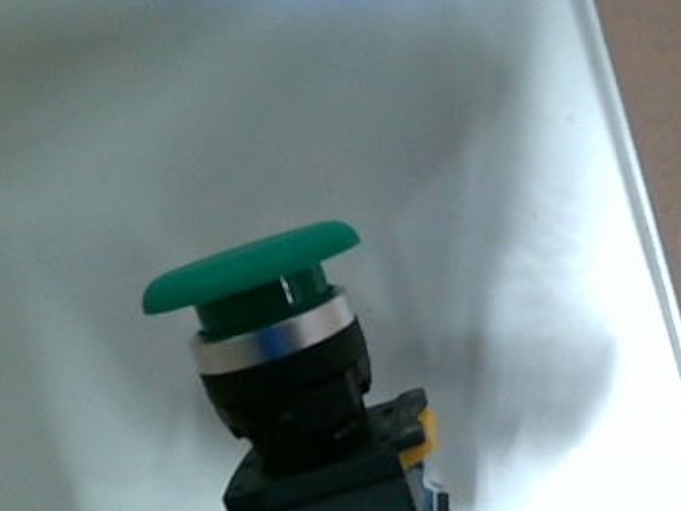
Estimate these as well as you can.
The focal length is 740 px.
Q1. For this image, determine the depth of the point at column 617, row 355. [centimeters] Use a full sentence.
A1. The z-distance from the camera to the point at column 617, row 355 is 17.2 cm.

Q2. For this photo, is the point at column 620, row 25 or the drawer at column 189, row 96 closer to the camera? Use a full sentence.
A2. Of the point at column 620, row 25 and the drawer at column 189, row 96, nearest the camera position is the drawer at column 189, row 96.

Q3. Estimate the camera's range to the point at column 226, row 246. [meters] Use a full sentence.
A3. The camera sees the point at column 226, row 246 at a depth of 0.185 m.

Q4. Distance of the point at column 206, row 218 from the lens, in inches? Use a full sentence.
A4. From where the picture was taken, the point at column 206, row 218 is about 7.3 in away.

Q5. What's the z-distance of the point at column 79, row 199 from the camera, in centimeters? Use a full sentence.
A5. From the lens, the point at column 79, row 199 is about 19.1 cm away.

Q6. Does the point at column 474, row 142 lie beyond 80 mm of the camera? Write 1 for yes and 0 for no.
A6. 1

